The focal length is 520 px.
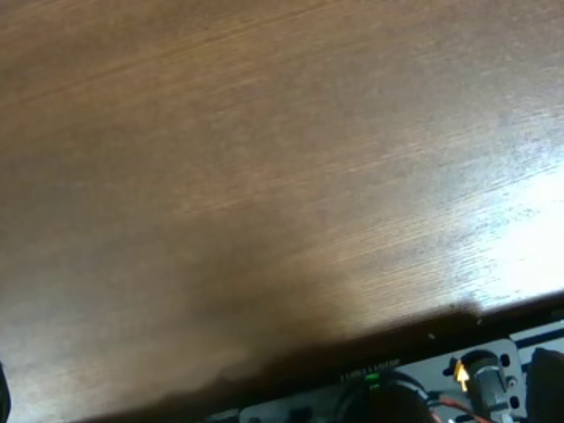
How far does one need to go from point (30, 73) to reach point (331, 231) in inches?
9.06

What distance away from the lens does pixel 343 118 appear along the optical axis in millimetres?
344

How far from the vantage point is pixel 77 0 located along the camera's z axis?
1.048 ft

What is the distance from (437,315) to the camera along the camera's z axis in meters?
0.384

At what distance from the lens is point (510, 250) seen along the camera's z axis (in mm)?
371

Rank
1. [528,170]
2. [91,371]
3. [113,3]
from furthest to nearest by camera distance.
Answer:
1. [91,371]
2. [528,170]
3. [113,3]

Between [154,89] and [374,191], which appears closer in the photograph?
[154,89]

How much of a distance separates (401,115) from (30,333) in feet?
1.030

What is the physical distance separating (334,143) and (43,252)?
222 mm

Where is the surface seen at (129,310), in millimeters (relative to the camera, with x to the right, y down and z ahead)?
(-114, 74, 380)

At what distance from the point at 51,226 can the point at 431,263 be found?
272mm

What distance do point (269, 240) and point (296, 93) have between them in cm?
10.4

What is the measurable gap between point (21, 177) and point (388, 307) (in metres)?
0.278

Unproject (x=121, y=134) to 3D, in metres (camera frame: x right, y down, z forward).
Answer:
(-0.109, -0.052, 0.344)

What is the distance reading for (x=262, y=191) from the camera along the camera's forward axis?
35.7 cm

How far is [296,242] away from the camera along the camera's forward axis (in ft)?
1.206

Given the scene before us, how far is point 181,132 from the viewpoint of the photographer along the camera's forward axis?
345 millimetres

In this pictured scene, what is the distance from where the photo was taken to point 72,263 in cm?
36.9

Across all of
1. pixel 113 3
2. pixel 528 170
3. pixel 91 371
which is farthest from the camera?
pixel 91 371

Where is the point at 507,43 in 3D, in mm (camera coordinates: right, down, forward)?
(144, -108, 333)

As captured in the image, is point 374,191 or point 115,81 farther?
point 374,191

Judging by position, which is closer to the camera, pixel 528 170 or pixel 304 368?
pixel 528 170

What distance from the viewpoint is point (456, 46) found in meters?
0.333
